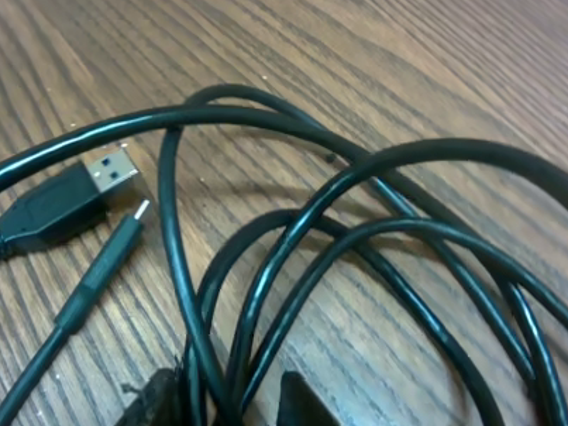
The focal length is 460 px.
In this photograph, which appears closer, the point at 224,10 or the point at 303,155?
the point at 303,155

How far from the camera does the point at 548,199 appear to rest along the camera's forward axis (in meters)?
0.166

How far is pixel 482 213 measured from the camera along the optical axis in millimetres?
159

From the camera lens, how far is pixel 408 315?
137mm

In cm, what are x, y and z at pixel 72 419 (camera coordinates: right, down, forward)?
(-5.3, 5.2, 10.8)

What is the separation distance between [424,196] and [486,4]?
0.387ft

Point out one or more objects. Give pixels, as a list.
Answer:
- cables (400,226)

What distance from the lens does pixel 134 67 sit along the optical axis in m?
0.166

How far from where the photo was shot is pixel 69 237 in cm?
13.0

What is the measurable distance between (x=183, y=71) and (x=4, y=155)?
0.226 ft

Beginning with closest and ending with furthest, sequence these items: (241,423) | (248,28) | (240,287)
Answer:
(241,423) → (240,287) → (248,28)

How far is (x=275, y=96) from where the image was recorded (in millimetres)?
167

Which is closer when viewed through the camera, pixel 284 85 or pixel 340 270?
pixel 340 270

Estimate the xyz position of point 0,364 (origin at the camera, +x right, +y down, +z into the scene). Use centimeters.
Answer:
(-7.4, 4.0, 11.1)

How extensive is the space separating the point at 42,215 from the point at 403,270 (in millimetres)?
106

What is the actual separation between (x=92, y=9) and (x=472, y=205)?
0.161 metres

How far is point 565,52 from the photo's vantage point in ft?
0.674

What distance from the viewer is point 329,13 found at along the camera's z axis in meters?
0.196
